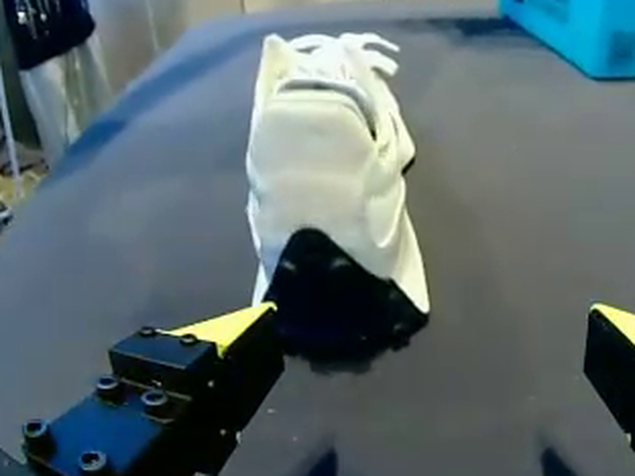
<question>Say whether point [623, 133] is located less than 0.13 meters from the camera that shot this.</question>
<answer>No</answer>
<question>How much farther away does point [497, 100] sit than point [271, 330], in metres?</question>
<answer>0.252 meters</answer>
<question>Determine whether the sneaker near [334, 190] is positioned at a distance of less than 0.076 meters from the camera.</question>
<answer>No</answer>
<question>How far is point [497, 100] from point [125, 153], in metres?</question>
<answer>0.395 meters</answer>
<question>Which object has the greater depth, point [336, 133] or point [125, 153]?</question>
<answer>Point [125, 153]</answer>
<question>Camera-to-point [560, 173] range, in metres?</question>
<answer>0.278 meters</answer>
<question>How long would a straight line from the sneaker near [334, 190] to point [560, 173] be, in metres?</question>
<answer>0.215 meters</answer>
